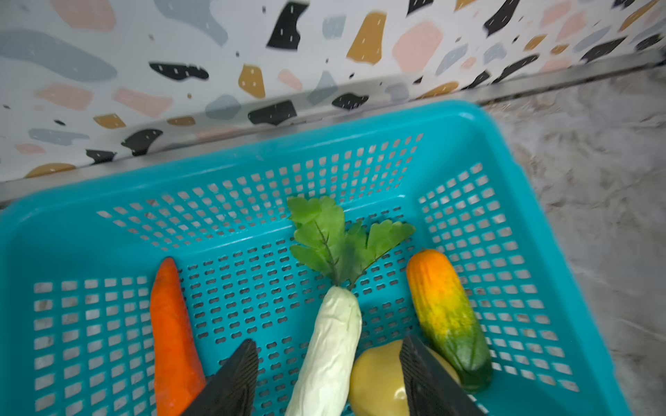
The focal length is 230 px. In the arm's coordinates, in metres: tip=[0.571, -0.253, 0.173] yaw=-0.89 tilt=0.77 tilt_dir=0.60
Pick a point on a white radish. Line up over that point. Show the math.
White radish: at (332, 345)
Going straight down, the gripper lands at: (316, 323)
Gap right in the image ~ 0.012 m
Gap up in the image ~ -0.014 m
Image right, in the arm's axes = (cos(yaw), sin(yaw)) = (cos(-0.89), sin(-0.89)) = (0.629, -0.777)
Image up, in the arm's axes = (-sin(yaw), cos(yaw)) = (0.777, 0.629)
Move = gap right * image right + gap up * image up = 0.012 * (0.629, -0.777) + (-0.014) * (0.777, 0.629) = (-0.003, -0.018) m
Target = tip + move = (0.571, -0.253) + (-0.003, -0.018) = (0.568, -0.271) m
Length of the move = sqrt((-0.003)**2 + (-0.018)**2) = 0.018 m
Lined up already (within 0.02 m)? 0.018 < 0.02, so yes
